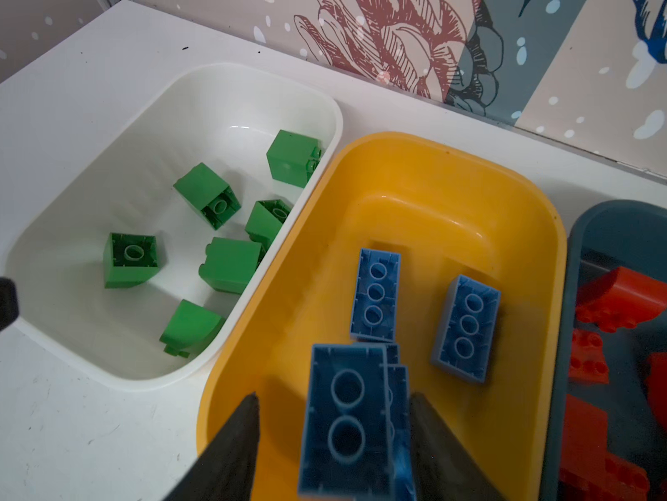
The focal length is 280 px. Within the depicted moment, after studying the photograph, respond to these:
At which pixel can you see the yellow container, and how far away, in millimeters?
(412,143), 214 millimeters

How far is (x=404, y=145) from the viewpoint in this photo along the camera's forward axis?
0.218 meters

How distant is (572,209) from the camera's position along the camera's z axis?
0.265m

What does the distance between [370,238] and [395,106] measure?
6.66 inches

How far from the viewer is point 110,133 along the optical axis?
0.313 m

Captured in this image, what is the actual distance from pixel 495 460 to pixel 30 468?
29.4cm

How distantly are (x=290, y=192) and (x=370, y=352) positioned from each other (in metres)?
0.190

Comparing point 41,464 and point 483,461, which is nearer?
point 483,461

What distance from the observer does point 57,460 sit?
0.191 metres

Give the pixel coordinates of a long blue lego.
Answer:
(348, 416)

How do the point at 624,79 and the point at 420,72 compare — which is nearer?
the point at 624,79

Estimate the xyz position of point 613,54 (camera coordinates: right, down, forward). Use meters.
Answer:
(0.261, -0.171, 0.257)

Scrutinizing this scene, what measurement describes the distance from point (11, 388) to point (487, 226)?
38.4 cm

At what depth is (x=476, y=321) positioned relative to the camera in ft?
0.653

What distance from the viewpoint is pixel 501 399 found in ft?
0.555

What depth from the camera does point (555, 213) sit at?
0.186 meters

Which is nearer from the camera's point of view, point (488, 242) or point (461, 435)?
point (461, 435)

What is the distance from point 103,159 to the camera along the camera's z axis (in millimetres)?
215

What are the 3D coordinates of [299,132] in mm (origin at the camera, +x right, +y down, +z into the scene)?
(-34, -111, 281)
